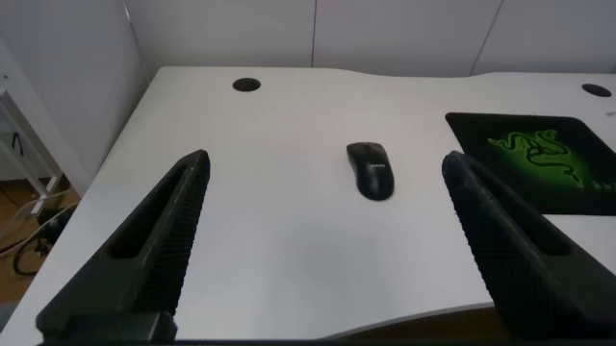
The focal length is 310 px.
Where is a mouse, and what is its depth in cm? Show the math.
Position in the image: (367, 153)
Endpoints: (355, 175), (389, 165)
Span in the image = sqrt((389 - 355)^2 + (175 - 165)^2) = 35 px
Actual span: about 5.1 cm
Distance from the camera = focal length * actual span / span in the image = 310 * 5.1 / 35 = 45.2 cm
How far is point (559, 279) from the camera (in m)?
0.07
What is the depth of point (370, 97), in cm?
64.6
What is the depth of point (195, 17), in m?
0.68
